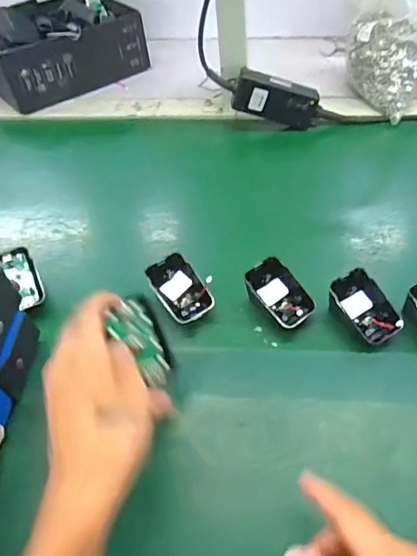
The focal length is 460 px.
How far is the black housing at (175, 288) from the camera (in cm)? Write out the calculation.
Opposite edges: (162, 260), (203, 316)
Real size: about 6.8 cm
Apparent size = sqrt((203 - 162)^2 + (316 - 260)^2) = 69 px
Distance = focal length * real size / apparent size = 460 * 6.8 / 69 = 45.3 cm
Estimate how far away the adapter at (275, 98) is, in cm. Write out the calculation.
Opposite edges: (235, 87), (317, 112)
Real size: about 11.9 cm
Apparent size = sqrt((317 - 235)^2 + (112 - 87)^2) = 86 px
Distance = focal length * real size / apparent size = 460 * 11.9 / 86 = 63.7 cm
